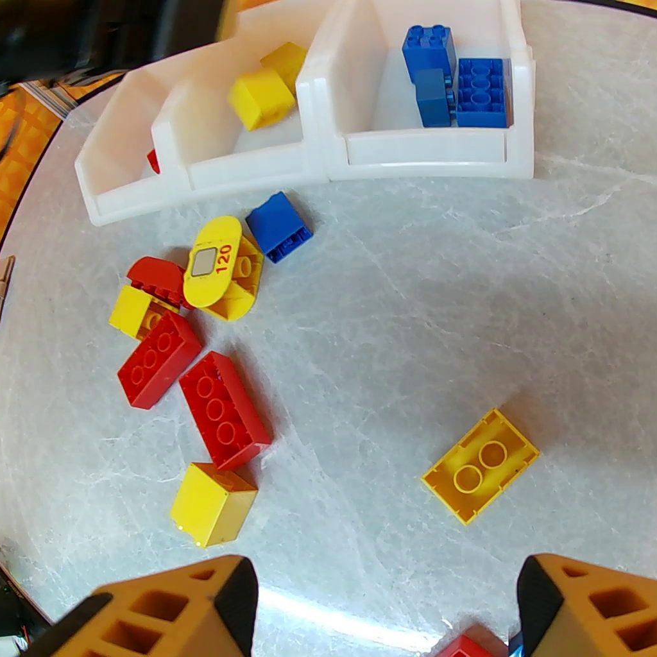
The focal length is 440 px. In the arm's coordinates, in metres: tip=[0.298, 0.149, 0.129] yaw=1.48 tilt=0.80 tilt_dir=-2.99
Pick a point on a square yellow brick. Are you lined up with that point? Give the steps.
Square yellow brick: pixel (214, 500)
Spot straight below the gripper: (440, 517)
Gap right in the image ≈ -0.116 m
Gap up in the image ≈ 0.006 m
Image right, in the arm's axes = (cos(yaw), sin(yaw)) = (cos(1.48), sin(1.48)) = (0.091, 0.996)
Image up, in the arm's axes = (-sin(yaw), cos(yaw)) = (-0.996, 0.091)
Move = gap right * image right + gap up * image up = -0.116 * (0.091, 0.996) + 0.006 * (-0.996, 0.091) = (-0.017, -0.115) m
New position = tip + move = (0.298, 0.149) + (-0.017, -0.115) = (0.281, 0.034) m
Length of the move = sqrt((-0.017)^2 + (-0.115)^2) = 0.116 m
Lined up (within 0.02 m)? 0.116 >= 0.02, so no
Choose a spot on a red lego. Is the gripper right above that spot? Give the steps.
Red lego: pixel (226, 416)
Spot straight below the gripper: (440, 517)
Gap right in the image ≈ -0.115 m
Gap up in the image ≈ 0.054 m
Image right, in the arm's axes = (cos(yaw), sin(yaw)) = (cos(1.48), sin(1.48)) = (0.091, 0.996)
Image up, in the arm's axes = (-sin(yaw), cos(yaw)) = (-0.996, 0.091)
Move = gap right * image right + gap up * image up = -0.115 * (0.091, 0.996) + 0.054 * (-0.996, 0.091) = (-0.064, -0.110) m
New position = tip + move = (0.298, 0.149) + (-0.064, -0.110) = (0.234, 0.039) m
Length of the move = sqrt((-0.064)^2 + (-0.110)^2) = 0.127 m
Lined up (within 0.02 m)? 0.127 >= 0.02, so no
